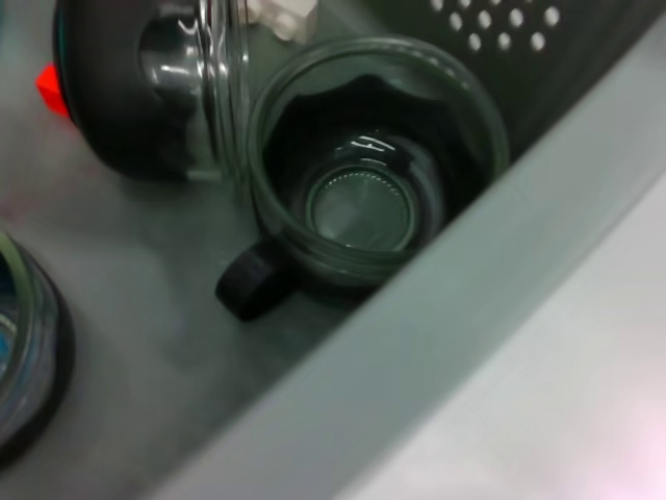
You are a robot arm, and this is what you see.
What's the distance from my viewpoint to the spot at (x=91, y=453), in cm? Roughly is fine.
~19 centimeters
Which is at less depth: the bin wall at (x=488, y=301) or the spot at (x=224, y=131)?
the bin wall at (x=488, y=301)
I want to know how far the spot at (x=324, y=80) is from the spot at (x=426, y=69). In cm, please. Roughly is fine.
~3 centimeters
